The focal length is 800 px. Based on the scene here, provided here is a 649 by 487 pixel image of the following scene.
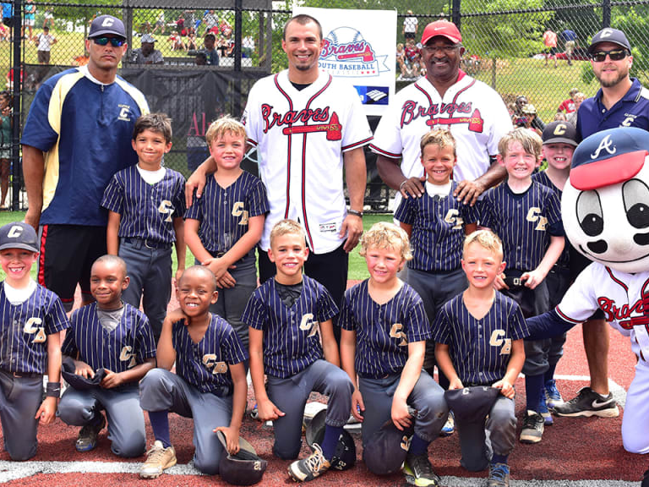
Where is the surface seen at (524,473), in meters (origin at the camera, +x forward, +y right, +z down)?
(4.07, 1.02, 1.18)

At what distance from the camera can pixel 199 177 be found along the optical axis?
4.76 meters

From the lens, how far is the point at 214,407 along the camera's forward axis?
4.25 m

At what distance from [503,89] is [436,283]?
73.5 ft

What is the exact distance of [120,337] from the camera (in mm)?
4400

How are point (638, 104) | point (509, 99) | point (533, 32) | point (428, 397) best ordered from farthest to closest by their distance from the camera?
point (533, 32), point (509, 99), point (638, 104), point (428, 397)

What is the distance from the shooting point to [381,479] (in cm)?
402

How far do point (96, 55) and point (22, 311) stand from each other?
5.44 feet

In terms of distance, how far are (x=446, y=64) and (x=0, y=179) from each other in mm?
10180

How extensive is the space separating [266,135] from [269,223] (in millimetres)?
526

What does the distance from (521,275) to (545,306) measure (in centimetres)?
24

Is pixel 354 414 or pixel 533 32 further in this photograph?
pixel 533 32

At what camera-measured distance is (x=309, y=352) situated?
14.2 ft

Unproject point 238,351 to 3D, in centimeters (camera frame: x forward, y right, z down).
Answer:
(427, -46, 57)

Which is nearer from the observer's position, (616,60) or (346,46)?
(616,60)

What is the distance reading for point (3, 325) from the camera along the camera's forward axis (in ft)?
13.8

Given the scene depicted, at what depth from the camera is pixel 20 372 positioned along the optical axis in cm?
424

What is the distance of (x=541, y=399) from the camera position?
4.71m

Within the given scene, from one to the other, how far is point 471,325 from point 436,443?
2.69 ft

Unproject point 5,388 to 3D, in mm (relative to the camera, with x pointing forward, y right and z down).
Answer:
(4208, -1659, 754)

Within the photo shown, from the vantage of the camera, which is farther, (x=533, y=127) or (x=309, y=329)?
(x=533, y=127)

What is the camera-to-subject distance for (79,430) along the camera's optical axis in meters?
4.63

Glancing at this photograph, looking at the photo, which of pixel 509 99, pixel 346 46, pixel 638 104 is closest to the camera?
pixel 638 104
